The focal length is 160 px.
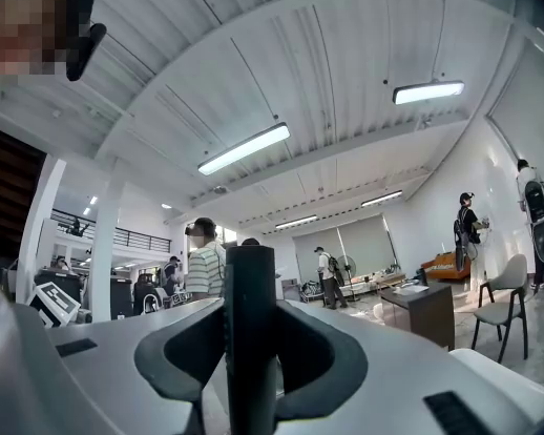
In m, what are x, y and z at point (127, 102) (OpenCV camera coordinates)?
(-1.459, -1.245, 1.047)

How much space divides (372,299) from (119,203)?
6016 mm

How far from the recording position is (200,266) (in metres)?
0.850

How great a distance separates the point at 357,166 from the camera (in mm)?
3097

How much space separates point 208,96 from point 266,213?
3526mm

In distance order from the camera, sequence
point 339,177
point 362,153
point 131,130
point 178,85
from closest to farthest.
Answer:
point 178,85 → point 131,130 → point 362,153 → point 339,177

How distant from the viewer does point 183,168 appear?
2.244 metres

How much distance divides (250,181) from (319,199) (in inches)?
90.40

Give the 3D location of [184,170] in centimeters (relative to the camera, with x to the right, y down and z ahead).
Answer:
(-141.0, -78.0, 230.0)

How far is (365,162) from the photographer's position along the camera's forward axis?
299.4 cm

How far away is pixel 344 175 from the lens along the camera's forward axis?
339.7cm

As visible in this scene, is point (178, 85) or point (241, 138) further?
point (241, 138)

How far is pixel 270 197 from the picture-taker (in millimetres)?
3739

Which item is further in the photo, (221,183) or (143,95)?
(221,183)

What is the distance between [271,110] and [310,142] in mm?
848

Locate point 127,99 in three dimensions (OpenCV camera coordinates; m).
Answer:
(-1.435, -1.260, 1.019)

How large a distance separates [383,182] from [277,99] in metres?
3.604

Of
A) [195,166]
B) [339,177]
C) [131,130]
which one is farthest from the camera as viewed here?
[339,177]

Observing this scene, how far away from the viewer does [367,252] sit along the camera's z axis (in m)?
4.716

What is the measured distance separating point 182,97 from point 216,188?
1.347 meters

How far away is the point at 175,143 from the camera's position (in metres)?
1.773

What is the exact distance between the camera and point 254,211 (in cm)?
436.8

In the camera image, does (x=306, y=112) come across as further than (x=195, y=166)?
No
